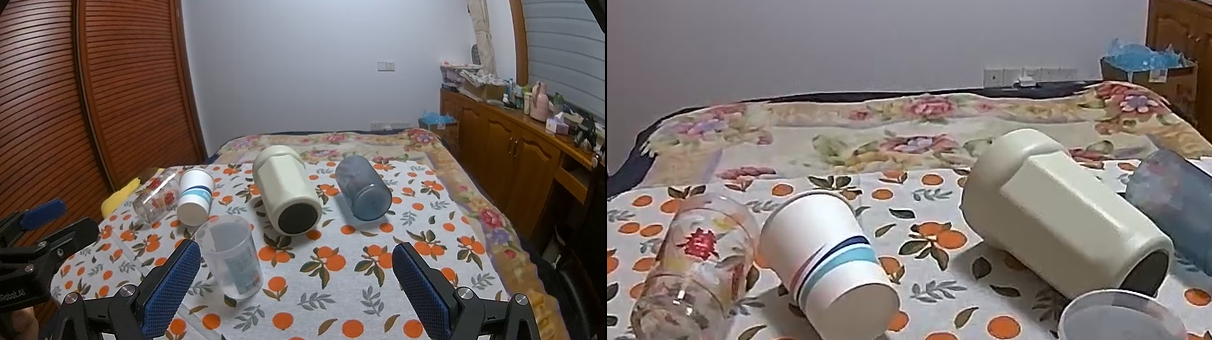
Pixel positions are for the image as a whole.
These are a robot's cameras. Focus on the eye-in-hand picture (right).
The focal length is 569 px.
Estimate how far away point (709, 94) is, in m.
2.200
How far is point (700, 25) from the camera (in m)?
2.065
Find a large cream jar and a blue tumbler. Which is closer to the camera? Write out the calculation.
Large cream jar: pixel (1064, 216), depth ≈ 34.5 cm
Blue tumbler: pixel (1194, 212), depth ≈ 38.7 cm
Compare the depths: 34.5 < 38.7
Closer: large cream jar
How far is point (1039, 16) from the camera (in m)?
2.306
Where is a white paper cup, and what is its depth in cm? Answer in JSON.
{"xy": [830, 267], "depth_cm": 31.7}
